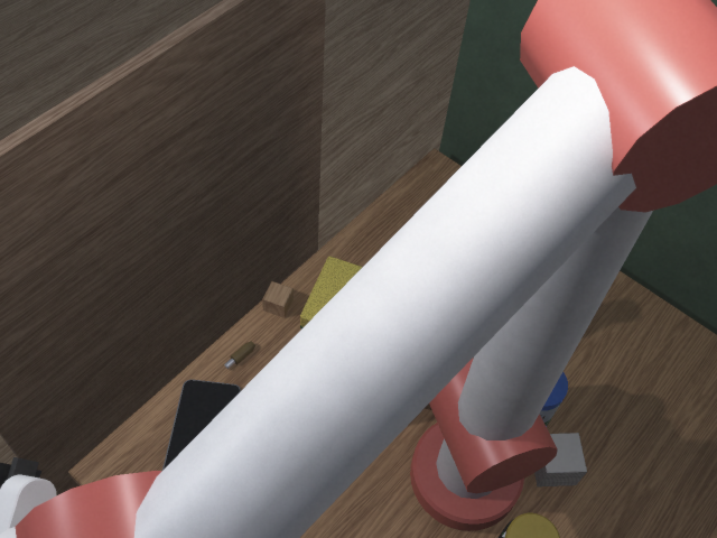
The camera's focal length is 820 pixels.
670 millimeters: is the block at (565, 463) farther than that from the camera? Yes.
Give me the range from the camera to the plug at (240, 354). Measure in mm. 1068
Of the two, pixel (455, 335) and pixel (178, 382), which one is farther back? pixel (178, 382)
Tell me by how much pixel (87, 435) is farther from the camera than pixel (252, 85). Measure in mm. 244
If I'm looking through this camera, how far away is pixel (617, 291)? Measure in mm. 1174
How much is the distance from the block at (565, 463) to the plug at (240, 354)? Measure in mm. 425
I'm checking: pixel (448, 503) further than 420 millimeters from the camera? Yes.
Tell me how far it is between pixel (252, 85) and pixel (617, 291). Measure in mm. 622
